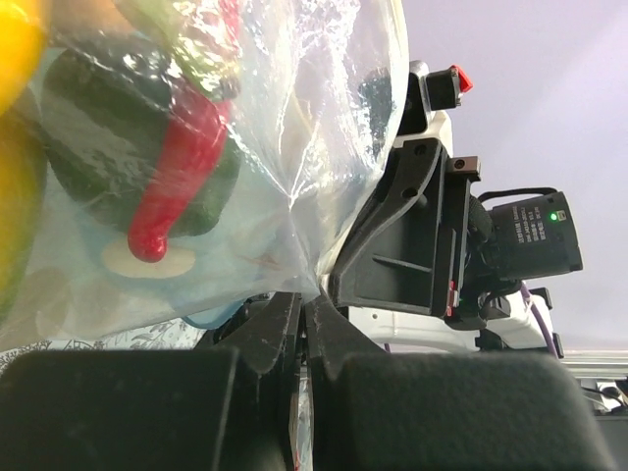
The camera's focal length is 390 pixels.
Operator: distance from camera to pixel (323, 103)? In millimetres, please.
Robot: 99mm
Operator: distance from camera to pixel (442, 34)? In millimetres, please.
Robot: 644mm
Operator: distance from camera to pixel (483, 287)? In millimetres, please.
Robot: 316mm
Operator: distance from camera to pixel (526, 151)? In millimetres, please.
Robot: 647mm
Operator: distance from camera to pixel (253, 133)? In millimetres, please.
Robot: 85mm
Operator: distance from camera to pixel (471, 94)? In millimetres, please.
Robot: 651mm
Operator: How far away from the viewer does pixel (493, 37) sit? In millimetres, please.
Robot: 624mm
